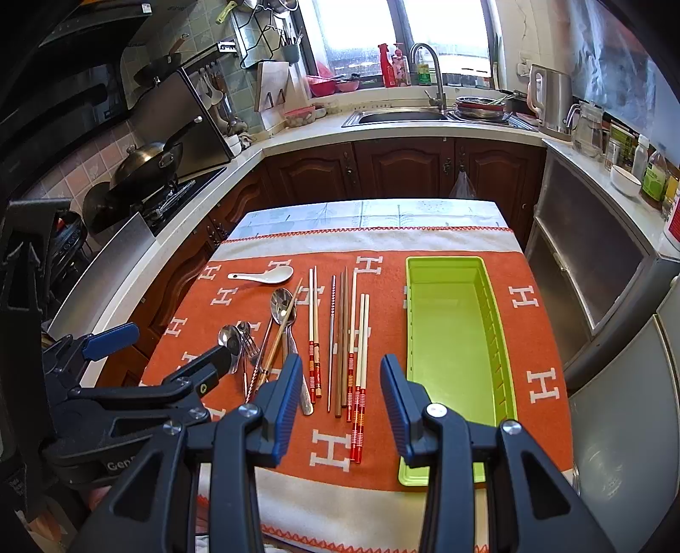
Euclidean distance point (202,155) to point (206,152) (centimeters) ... 2.7
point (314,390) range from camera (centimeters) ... 30.7
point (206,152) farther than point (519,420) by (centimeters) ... 58.9
